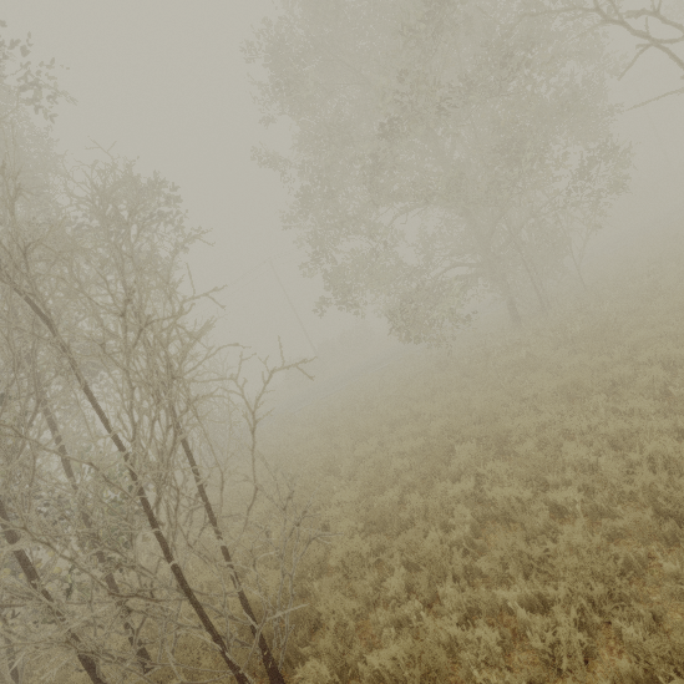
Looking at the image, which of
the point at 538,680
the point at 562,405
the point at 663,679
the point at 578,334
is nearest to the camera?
the point at 663,679

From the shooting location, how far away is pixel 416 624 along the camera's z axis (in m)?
4.61

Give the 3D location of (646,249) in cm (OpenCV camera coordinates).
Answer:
(1382, -412, 1886)

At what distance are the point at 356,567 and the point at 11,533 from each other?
15.6 feet

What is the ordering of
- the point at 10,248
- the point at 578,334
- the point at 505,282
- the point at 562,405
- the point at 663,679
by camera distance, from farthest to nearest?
the point at 505,282 > the point at 578,334 > the point at 562,405 > the point at 10,248 > the point at 663,679

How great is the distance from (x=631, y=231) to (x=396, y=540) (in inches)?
1244

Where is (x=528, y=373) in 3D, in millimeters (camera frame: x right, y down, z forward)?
(5043, 880, 10916)

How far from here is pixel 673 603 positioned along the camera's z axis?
380 centimetres

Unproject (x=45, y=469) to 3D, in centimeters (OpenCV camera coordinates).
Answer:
(-1101, 475, 1423)

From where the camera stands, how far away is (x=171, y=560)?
4.46m

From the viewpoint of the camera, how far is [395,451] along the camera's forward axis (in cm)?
1009

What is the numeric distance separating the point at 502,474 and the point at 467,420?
9.44ft

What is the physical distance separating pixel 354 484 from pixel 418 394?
16.4ft

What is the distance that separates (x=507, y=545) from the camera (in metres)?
4.73

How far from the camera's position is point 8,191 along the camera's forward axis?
493 centimetres

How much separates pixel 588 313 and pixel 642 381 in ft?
24.1

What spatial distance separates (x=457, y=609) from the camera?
4567 millimetres

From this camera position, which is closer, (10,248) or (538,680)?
(538,680)

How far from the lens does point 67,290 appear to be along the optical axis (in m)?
6.34

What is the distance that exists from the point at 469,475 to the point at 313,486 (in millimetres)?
4168

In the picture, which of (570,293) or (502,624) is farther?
(570,293)

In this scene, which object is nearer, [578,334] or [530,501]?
[530,501]
